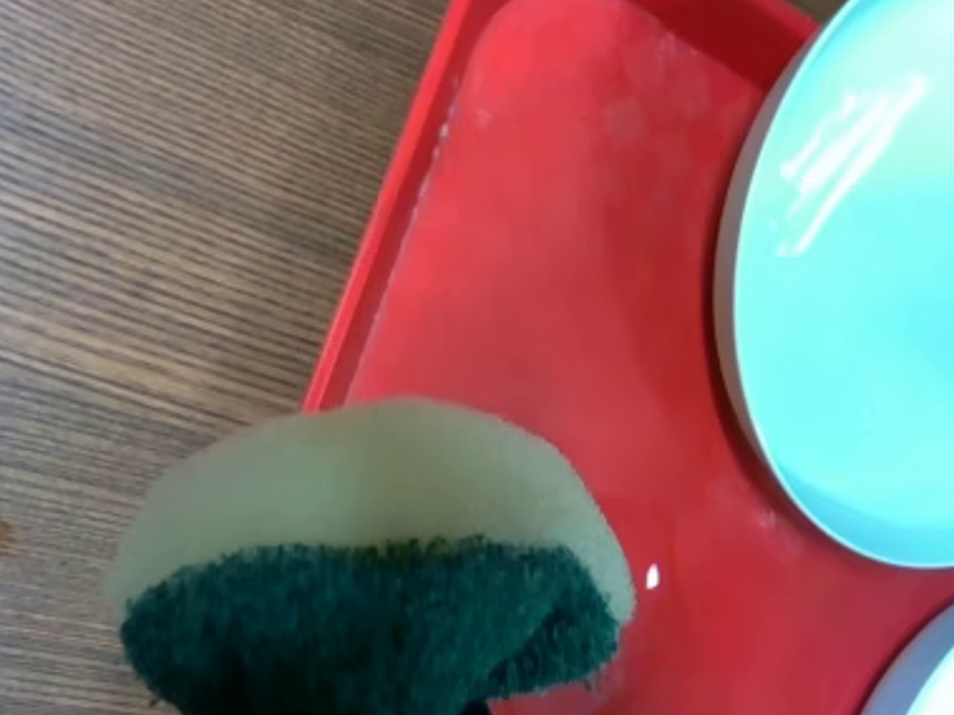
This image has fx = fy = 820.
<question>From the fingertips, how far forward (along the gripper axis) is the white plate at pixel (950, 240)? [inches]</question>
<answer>Approx. 7.1 inches</answer>
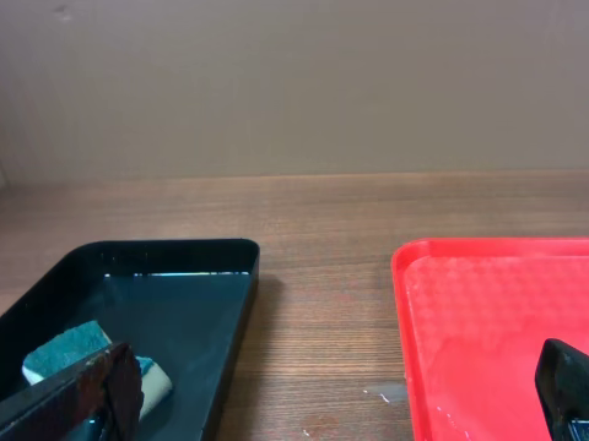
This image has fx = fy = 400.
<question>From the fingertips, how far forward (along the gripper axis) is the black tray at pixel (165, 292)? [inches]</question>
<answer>Approx. 9.4 inches</answer>
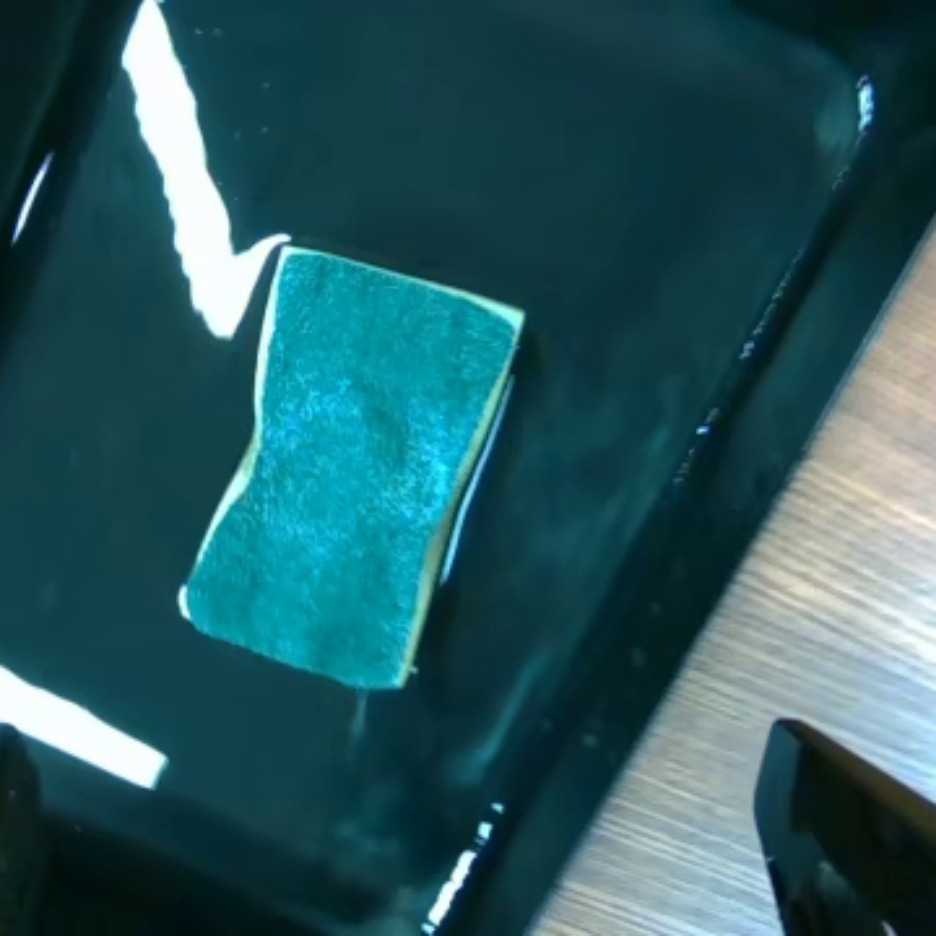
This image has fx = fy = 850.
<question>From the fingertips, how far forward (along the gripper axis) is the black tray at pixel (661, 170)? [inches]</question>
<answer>Approx. 5.2 inches</answer>
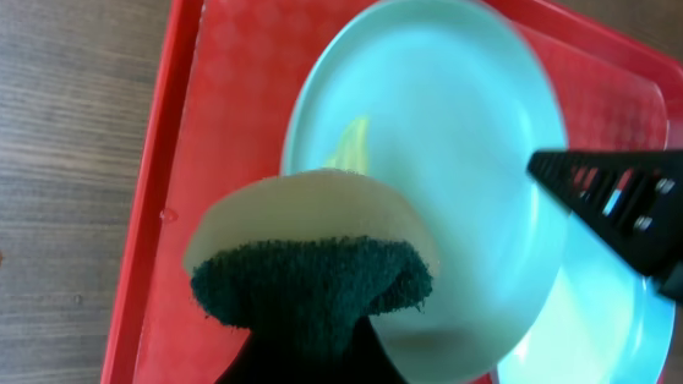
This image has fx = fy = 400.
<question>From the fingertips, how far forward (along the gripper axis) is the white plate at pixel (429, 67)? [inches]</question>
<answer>Approx. 6.2 inches</answer>
